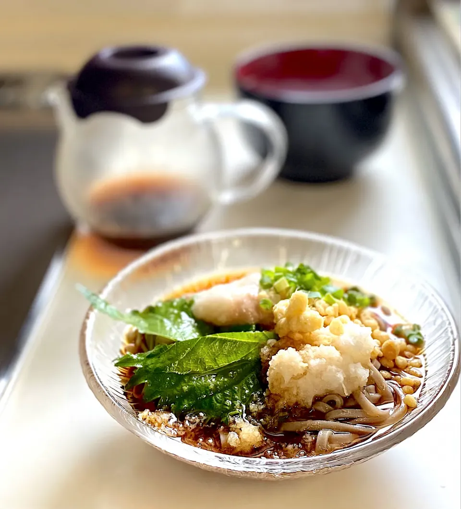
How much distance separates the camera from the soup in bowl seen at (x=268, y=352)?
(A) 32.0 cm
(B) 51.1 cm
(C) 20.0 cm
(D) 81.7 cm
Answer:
B
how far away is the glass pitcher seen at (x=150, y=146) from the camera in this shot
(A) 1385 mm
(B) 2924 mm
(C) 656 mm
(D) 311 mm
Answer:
C
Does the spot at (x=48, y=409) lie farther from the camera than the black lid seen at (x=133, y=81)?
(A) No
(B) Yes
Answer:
A
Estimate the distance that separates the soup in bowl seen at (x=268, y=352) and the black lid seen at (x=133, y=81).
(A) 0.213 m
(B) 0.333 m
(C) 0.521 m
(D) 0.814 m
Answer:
A
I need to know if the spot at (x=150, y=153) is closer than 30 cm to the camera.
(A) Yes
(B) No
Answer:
B
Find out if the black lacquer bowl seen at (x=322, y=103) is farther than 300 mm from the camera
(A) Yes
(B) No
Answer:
A
